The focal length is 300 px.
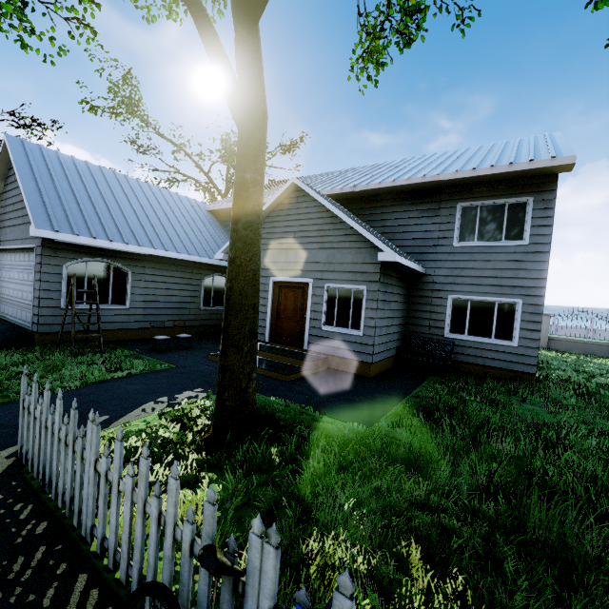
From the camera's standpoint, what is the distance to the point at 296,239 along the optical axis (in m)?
9.90

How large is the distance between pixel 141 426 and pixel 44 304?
6.78 m

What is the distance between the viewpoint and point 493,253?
941 centimetres

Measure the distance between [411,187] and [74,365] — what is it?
37.1 feet

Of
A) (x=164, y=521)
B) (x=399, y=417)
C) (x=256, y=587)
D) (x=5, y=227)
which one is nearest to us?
(x=256, y=587)

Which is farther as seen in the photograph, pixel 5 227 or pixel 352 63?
pixel 5 227

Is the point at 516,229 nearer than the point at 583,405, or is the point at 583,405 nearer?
the point at 583,405

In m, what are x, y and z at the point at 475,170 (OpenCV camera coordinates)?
(5.15, -4.03, 9.18)

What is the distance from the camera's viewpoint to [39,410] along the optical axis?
3418 millimetres

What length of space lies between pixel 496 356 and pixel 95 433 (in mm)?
10181

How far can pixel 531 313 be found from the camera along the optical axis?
886 centimetres

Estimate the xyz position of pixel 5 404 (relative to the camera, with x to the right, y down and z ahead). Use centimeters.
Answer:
(-511, 172, 520)

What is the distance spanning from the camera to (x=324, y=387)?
7.27m

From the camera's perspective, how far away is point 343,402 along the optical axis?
6336 millimetres

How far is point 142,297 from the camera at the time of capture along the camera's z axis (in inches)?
441

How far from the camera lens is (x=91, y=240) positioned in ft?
30.5

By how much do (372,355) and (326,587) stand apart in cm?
629

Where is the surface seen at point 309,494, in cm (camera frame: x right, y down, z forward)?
(6, 212, 339)

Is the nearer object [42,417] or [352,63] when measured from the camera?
[42,417]

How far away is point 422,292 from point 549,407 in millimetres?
4792

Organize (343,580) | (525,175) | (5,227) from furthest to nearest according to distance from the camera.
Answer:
(5,227), (525,175), (343,580)

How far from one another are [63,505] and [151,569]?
5.35 feet

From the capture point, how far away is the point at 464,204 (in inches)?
388
